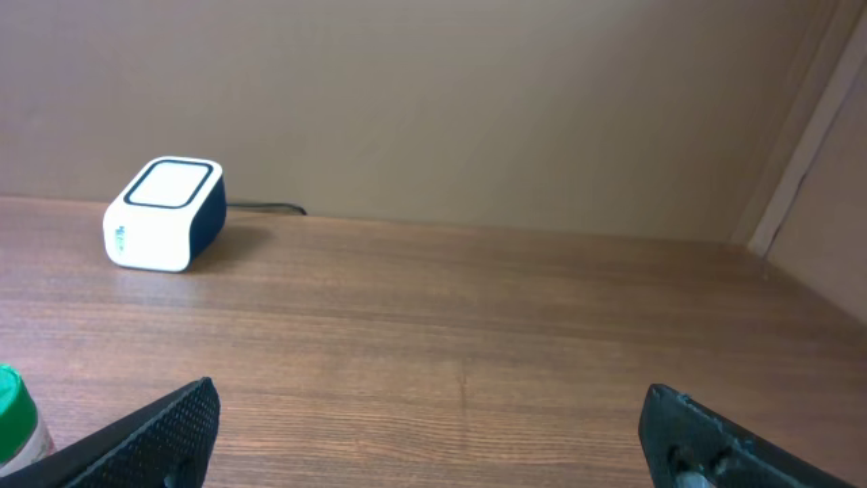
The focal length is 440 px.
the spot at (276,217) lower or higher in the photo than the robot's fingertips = higher
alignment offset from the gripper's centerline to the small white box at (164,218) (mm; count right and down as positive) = (-271, 91)
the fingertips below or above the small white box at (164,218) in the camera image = below
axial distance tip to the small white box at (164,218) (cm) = 33.8
